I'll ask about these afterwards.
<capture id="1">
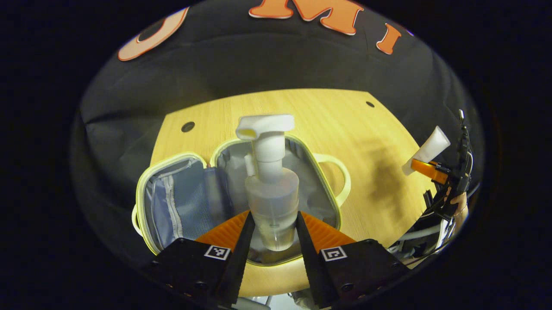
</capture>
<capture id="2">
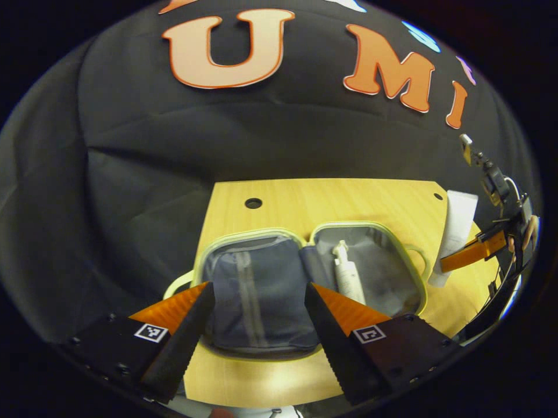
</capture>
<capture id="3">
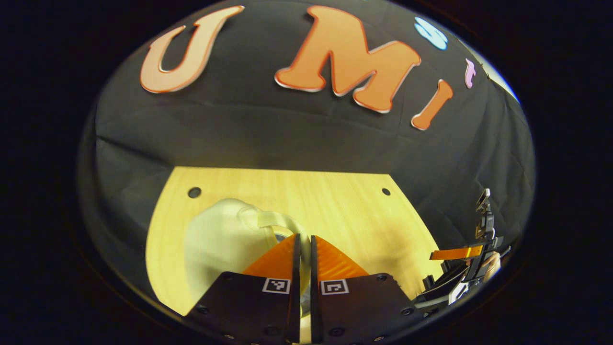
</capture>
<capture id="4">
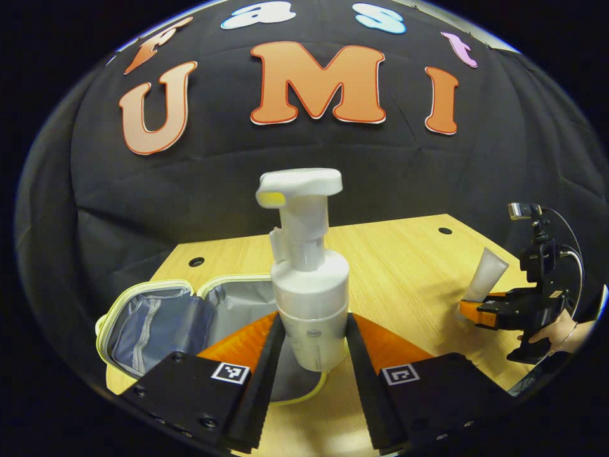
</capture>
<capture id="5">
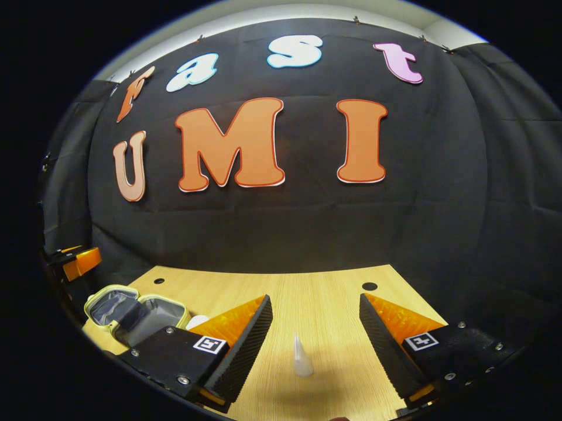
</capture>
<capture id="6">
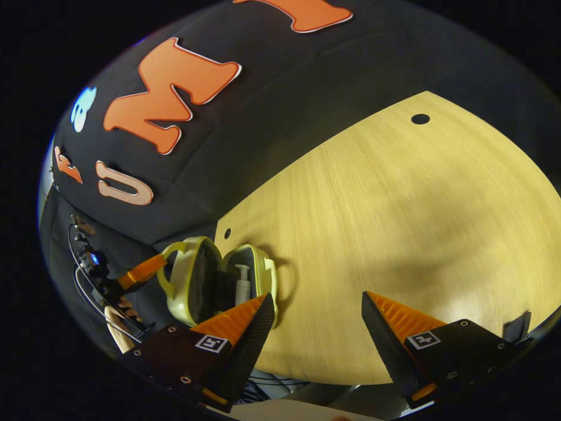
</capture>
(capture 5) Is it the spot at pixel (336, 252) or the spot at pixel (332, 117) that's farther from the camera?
the spot at pixel (336, 252)

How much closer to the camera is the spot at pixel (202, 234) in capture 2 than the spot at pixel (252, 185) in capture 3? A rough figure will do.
103 millimetres

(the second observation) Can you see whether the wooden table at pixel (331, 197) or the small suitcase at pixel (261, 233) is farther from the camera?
the wooden table

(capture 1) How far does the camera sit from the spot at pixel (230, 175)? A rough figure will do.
about 336 millimetres

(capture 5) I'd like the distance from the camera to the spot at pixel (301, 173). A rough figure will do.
about 545 millimetres

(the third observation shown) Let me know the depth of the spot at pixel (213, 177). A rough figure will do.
about 547 millimetres

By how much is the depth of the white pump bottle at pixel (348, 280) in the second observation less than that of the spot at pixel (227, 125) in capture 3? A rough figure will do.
59 millimetres

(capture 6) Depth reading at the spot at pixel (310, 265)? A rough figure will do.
about 442 millimetres

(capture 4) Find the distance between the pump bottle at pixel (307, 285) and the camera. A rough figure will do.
about 98 millimetres

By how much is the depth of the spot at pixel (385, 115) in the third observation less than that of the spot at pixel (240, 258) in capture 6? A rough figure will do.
117 millimetres

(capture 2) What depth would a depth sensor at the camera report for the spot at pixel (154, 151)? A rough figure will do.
about 478 millimetres

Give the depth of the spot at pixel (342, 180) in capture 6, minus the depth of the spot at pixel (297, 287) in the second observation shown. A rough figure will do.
141 millimetres

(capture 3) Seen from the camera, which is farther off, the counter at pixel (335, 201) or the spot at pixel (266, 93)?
the counter at pixel (335, 201)

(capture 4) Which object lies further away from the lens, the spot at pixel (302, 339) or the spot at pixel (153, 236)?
the spot at pixel (153, 236)

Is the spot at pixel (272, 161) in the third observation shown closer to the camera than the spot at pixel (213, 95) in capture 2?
no

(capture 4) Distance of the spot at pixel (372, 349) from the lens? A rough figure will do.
about 88 millimetres

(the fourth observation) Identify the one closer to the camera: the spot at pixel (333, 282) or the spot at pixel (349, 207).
the spot at pixel (333, 282)

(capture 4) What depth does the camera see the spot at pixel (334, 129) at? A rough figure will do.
about 507 millimetres

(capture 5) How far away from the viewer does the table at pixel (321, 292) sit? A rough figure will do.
about 524 millimetres

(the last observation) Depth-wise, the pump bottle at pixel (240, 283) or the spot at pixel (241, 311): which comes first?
the spot at pixel (241, 311)

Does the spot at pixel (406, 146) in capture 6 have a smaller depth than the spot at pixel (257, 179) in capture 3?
yes

